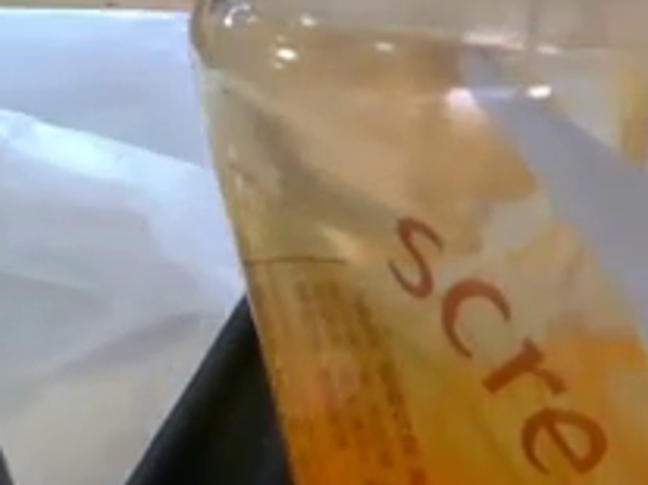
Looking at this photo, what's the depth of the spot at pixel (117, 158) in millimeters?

199

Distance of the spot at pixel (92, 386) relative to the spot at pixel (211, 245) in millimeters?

36

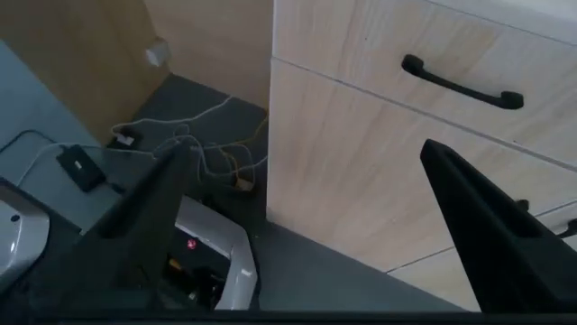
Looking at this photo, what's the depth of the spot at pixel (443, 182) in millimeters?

109

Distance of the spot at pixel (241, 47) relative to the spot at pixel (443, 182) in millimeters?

1088

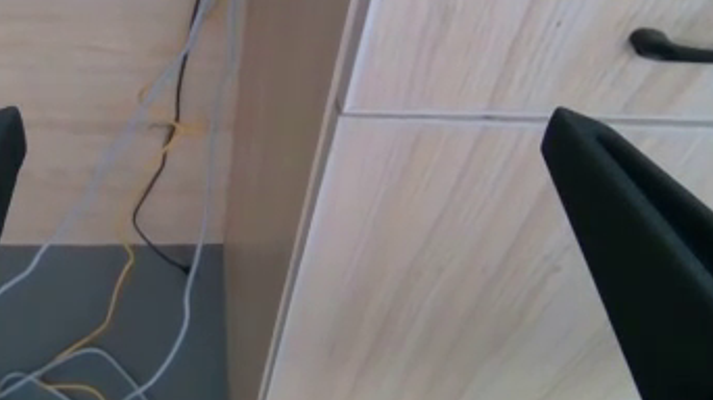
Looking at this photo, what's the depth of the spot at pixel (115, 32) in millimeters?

899

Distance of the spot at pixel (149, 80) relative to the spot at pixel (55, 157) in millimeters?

241

